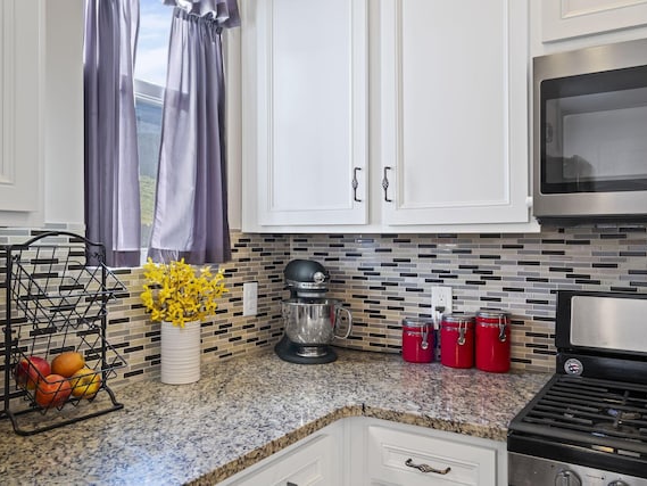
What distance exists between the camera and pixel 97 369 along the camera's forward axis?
156cm

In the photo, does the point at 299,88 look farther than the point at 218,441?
Yes

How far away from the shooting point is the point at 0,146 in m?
1.00

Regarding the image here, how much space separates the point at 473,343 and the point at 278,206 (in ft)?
2.75

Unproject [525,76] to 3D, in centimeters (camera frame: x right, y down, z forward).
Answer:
(57, -47, 154)

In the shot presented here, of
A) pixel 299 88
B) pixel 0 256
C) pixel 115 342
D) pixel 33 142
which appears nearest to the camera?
pixel 33 142

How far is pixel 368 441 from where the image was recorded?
151 centimetres

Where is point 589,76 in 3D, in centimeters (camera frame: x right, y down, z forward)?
(68, -42, 140)

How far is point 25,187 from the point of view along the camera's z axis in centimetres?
104

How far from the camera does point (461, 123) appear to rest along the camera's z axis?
5.40ft

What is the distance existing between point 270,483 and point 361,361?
806 mm

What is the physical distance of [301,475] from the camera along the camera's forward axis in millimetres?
1372

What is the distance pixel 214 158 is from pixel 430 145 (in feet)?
2.48

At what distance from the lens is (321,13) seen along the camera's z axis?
190 cm

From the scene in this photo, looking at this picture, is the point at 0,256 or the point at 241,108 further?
the point at 241,108

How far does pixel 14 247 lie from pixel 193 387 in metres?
0.64

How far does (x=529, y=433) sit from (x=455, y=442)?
0.20 m

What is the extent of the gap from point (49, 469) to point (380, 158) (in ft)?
4.12

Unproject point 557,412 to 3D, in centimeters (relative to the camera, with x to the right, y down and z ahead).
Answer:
(58, 42, 136)

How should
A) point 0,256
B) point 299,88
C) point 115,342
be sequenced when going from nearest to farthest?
point 0,256, point 115,342, point 299,88

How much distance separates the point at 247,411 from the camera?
141 centimetres

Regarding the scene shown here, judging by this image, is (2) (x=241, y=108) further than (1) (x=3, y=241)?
Yes

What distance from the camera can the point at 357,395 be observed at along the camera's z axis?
1.56 metres
